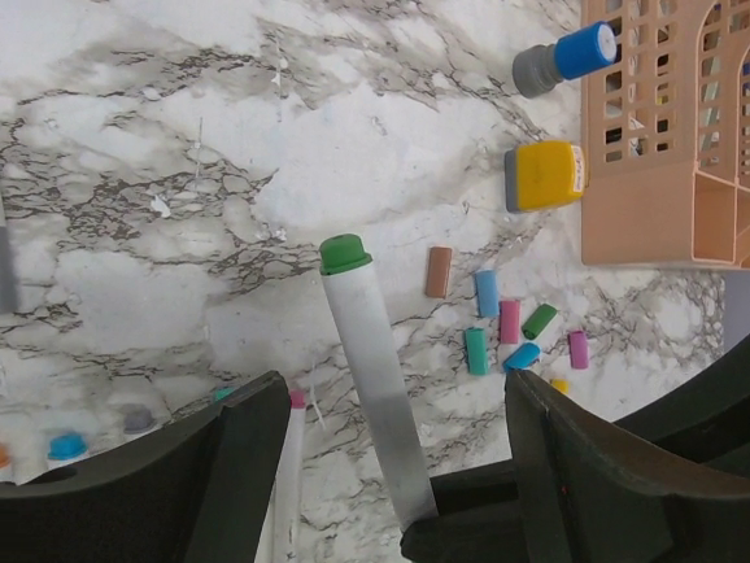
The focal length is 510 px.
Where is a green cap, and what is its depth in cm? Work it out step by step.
Position in the image: (347, 253)
Endpoints: (321, 258), (364, 248)
Span in the image = √((364 − 321)² + (258 − 248)²) = 44 px
Actual span ≈ 1.1 cm
Depth = focal length × actual span / span in the image = 510 × 1.1 / 44 = 12.8 cm
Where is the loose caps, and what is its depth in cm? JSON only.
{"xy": [509, 326], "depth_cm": 35.4}
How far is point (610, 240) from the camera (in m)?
0.401
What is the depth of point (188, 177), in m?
0.222
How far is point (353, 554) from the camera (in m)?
0.285
